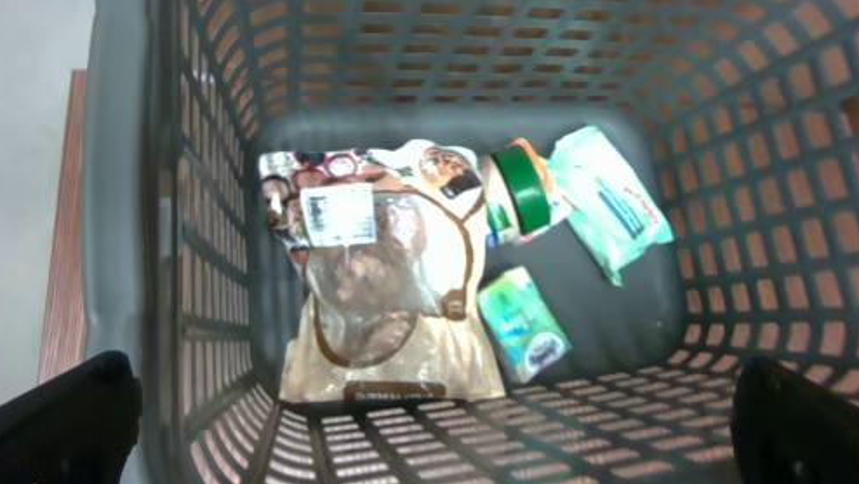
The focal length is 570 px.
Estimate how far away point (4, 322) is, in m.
1.141
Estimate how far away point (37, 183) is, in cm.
123.4
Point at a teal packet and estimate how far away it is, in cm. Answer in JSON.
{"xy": [619, 223], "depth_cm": 47.4}
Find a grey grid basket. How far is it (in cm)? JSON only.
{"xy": [724, 13], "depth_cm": 38.8}
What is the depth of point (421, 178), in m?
0.381
